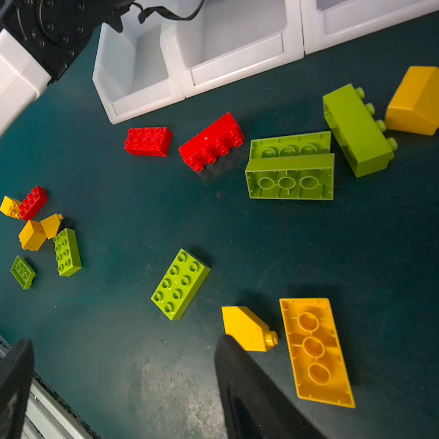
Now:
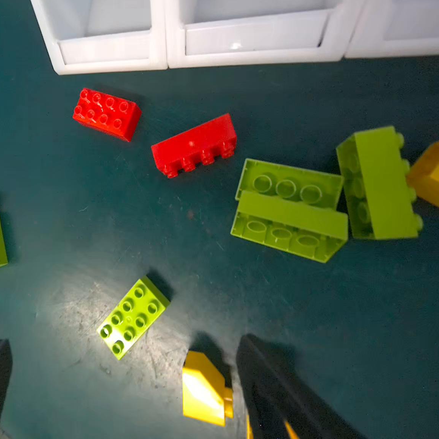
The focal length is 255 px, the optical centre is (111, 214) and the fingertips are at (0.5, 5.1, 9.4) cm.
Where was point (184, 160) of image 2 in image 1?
[203, 150]
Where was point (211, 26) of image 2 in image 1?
[207, 63]
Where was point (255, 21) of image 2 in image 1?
[235, 51]
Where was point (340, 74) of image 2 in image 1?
[306, 65]
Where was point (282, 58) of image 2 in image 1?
[262, 68]
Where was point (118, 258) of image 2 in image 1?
[165, 243]
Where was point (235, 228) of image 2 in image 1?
[252, 190]
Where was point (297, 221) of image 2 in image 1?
[293, 166]
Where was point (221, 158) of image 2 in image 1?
[235, 147]
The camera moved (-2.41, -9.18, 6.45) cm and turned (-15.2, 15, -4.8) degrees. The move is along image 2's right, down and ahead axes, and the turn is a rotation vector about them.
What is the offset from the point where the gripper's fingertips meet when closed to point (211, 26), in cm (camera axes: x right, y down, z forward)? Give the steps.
In image 1: (207, 63)
Lens distortion: small, but non-square pixels can throw off triangulation
Depth ≈ 19.3 cm
Right of the camera ≈ 7.5 cm
Down from the camera ≈ -13.3 cm
Offset = (right, down, depth) − fingertips = (7.5, -13.3, 19.3) − (0.5, 5.1, 9.4) = (7.0, -18.4, 9.9) cm
Between the fingers? no
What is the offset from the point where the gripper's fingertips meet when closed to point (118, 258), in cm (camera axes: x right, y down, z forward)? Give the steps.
In image 1: (165, 243)
Lens distortion: small
Corrected for the turn = (165, 243) rotated by (15.2, -15, 4.8) degrees = (97, 176)
Parallax in y = 176 − 258 = -82 px
Pixels from centre = 176 − 214 = -38 px
Depth = (focal length × move down − pixels from centre × move ahead) / parallax = (255 × (-9.18) − (-38) × 6.45) / (-82) = (-2340.9 − (-245.1)) / (-82) = -2095.8 / (-82) = 25.6 cm
Right of the camera ≈ 0.7 cm
Down from the camera ≈ 4.1 cm
Offset = (right, down, depth) − fingertips = (0.7, 4.1, 25.6) − (0.5, 5.1, 9.4) = (0.2, -1.0, 16.2) cm
Between the fingers? no
